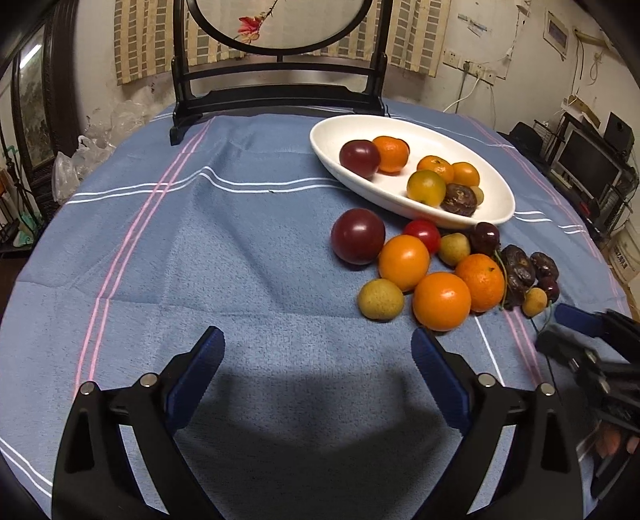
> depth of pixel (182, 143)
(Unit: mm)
295mm
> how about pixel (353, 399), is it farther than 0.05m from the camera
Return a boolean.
True
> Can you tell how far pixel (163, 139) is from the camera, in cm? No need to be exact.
31cm
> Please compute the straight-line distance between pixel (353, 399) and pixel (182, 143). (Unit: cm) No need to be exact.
38cm
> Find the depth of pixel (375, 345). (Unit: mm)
139mm
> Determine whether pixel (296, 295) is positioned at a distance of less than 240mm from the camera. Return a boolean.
True
